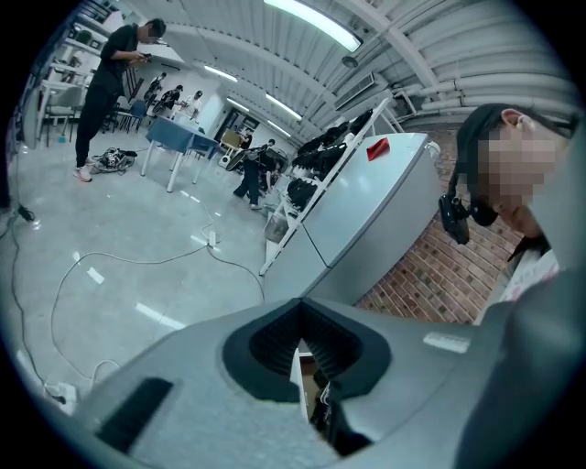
Input: Looking at this photo, what's the depth of the point at <253, 118>?
Output: It's roughly 4.19 m from the lens.
Input: I'd like the distance from the camera to the point at <351, 136>.
Output: Somewhere near 1.04 m.
Input: Judging by depth only, is the point at <268, 123> nearer to the viewer than the point at <408, 234>?
Output: nope
